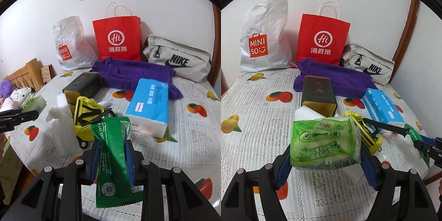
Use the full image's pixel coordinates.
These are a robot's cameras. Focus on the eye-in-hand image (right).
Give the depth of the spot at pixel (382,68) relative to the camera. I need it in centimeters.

53.9

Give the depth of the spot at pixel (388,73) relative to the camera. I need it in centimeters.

56.5

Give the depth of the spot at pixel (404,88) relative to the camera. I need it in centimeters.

66.0

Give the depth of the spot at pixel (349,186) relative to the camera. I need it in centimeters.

16.1

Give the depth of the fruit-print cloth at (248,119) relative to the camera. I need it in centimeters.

20.3

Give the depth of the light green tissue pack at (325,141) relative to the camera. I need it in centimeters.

9.2

